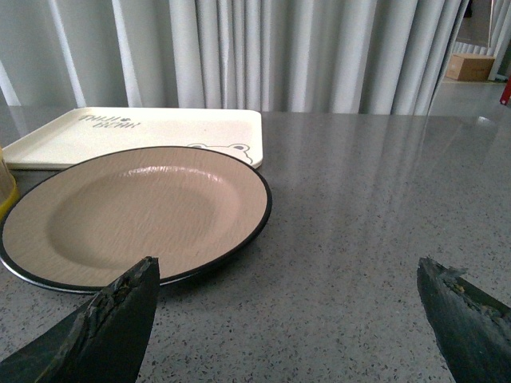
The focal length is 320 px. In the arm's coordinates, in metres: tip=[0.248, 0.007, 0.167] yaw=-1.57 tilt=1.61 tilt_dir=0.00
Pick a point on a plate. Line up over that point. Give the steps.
Plate: at (184, 207)
Spot straight below the gripper: below the image
Error right in the image ≈ -0.084 m
Error up in the image ≈ 0.207 m
Image right, in the arm's axes = (cos(yaw), sin(yaw)) = (cos(-1.57), sin(-1.57)) = (0.001, -1.000)
Image up, in the arm's axes = (-sin(yaw), cos(yaw)) = (1.000, 0.001)
Move = error right · image right + error up · image up = -0.084 · (0.001, -1.000) + 0.207 · (1.000, 0.001) = (0.207, 0.084) m
New position = tip + move = (0.248, 0.007) + (0.207, 0.084) = (0.455, 0.091) m
Length of the move = √(0.207² + 0.084²) = 0.223 m
Lined up already (within 0.02 m)? 0.223 ≥ 0.02, so no
